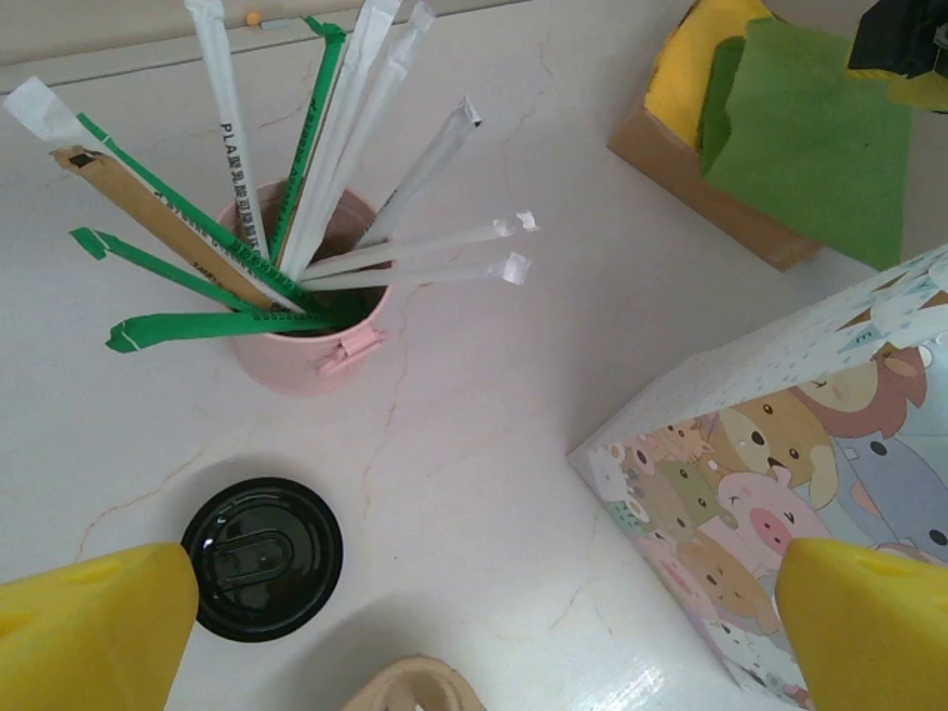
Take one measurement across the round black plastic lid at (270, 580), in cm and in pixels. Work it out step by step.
True span ≈ 8.9 cm
Edges: (249, 480), (282, 637)
Span in pixels = sqrt((282 - 249)^2 + (637 - 480)^2) = 160 px
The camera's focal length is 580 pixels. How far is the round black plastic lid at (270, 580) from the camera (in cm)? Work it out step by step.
Depth = focal length * true span / span in pixels = 580 * 8.9 / 160 = 32.3 cm
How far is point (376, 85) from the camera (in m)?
0.269
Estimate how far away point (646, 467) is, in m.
0.342
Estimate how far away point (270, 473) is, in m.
0.368
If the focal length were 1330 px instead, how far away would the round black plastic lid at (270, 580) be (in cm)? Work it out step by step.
Depth = focal length * true span / span in pixels = 1330 * 8.9 / 160 = 74.0 cm
